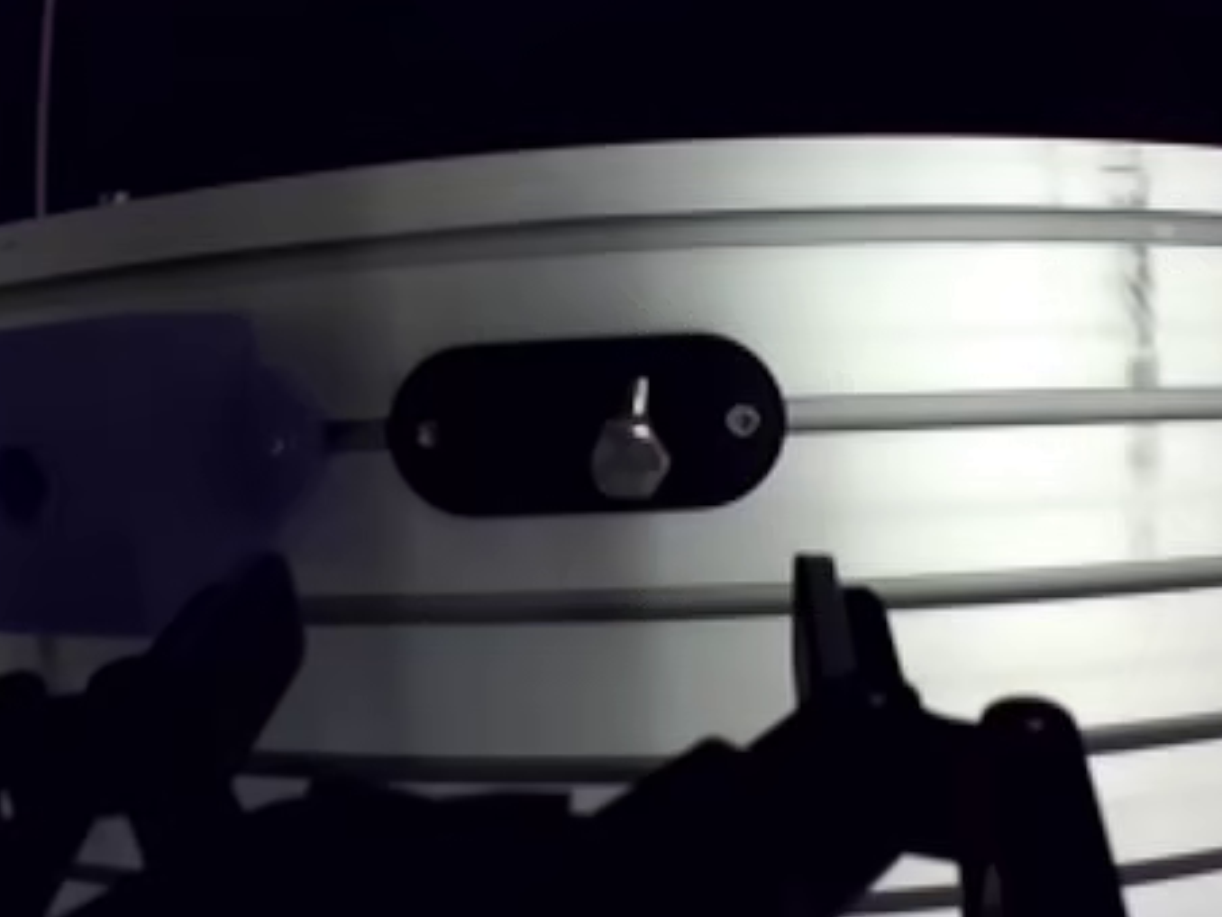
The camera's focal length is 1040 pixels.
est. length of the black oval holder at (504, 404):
11 centimeters
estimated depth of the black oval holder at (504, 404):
26 centimeters
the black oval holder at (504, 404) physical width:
4 centimeters
